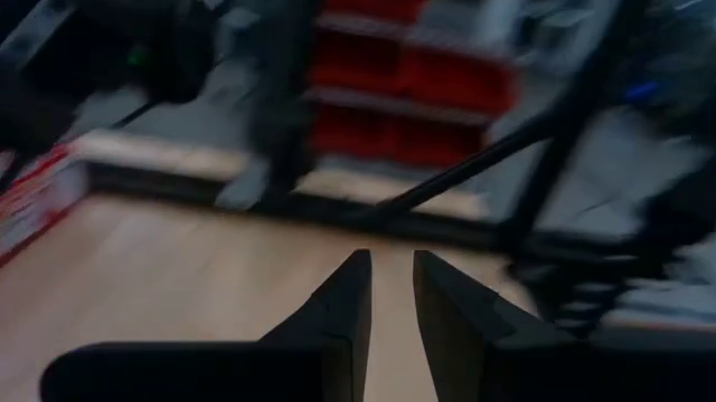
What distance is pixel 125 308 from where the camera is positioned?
365mm

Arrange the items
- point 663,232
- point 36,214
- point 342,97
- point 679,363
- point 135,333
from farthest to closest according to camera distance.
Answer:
point 342,97 → point 663,232 → point 36,214 → point 135,333 → point 679,363

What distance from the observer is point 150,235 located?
1.511ft

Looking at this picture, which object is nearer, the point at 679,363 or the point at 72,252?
the point at 679,363

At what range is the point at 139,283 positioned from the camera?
39.6 centimetres

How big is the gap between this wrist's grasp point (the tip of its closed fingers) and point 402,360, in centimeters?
30.0

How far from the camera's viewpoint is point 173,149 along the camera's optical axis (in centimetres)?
62.5

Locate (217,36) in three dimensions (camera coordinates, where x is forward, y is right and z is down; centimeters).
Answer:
(29.6, -11.7, -13.9)

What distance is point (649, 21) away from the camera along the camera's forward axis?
0.385 meters

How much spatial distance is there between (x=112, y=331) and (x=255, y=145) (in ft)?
0.863

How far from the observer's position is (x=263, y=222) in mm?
520

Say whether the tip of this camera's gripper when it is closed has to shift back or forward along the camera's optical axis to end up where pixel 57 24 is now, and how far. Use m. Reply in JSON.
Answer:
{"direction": "forward", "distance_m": 0.054}

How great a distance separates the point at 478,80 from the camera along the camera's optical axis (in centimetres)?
160.5

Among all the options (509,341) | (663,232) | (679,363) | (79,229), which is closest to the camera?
(679,363)

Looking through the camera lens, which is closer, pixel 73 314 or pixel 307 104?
pixel 73 314

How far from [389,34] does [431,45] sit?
0.190m

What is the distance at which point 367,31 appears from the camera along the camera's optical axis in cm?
140.0

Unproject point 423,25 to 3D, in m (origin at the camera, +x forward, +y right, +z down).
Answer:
(1.489, 0.260, -0.742)

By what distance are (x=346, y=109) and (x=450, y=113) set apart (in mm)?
468

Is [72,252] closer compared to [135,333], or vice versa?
[135,333]

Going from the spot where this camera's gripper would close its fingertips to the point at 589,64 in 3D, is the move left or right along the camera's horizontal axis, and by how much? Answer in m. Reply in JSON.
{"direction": "right", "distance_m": 0.264}

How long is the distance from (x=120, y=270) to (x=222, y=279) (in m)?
0.112

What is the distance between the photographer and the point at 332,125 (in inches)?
62.92

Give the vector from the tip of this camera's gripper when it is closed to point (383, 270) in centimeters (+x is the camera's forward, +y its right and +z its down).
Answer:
(37.2, 2.0, 6.9)

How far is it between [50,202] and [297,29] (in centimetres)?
35.1

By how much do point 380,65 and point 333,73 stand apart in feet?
0.658

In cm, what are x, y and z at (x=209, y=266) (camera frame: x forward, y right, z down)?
(43.4, -18.1, 7.4)
